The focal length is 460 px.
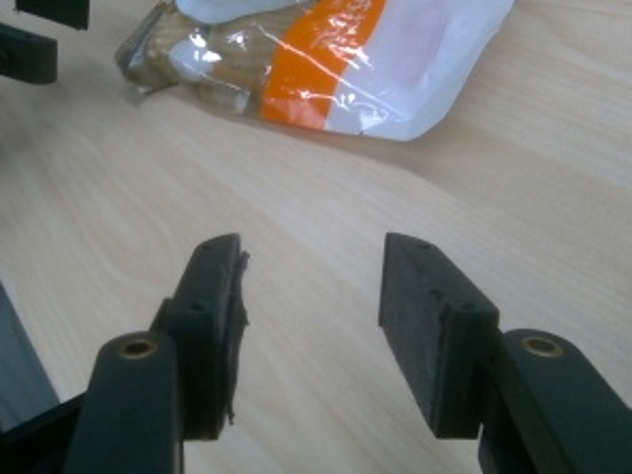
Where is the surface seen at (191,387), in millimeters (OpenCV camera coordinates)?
(-20, 24, 72)

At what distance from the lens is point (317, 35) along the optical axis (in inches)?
8.62

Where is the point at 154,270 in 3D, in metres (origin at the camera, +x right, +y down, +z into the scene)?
(-0.069, 0.014, 0.192)

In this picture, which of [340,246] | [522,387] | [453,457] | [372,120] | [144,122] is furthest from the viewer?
[144,122]

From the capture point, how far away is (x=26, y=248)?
8.69 inches

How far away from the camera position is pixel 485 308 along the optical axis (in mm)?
76

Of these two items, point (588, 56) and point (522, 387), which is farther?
point (588, 56)

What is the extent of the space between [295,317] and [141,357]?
3.97 inches

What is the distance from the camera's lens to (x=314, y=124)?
20.5 cm

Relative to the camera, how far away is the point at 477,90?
0.19 m

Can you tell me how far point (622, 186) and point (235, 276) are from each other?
0.13 metres

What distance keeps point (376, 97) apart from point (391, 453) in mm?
138

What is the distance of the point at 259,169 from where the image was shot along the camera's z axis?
203 millimetres

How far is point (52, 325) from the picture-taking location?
191 millimetres

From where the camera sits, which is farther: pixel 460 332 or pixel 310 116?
pixel 310 116

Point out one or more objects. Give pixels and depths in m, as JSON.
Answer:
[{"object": "bag", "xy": [329, 48], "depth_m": 0.214}]

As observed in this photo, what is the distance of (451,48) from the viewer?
7.80 inches

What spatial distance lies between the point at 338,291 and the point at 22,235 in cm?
17.4
